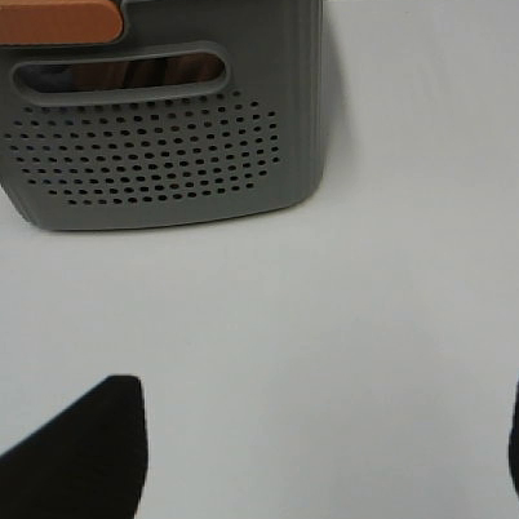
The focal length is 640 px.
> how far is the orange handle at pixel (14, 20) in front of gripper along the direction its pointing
around 24.5 cm
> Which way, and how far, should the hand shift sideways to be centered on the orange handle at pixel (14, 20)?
left: 15.4 cm
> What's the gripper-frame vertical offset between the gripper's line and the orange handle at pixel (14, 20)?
up: 6.7 cm
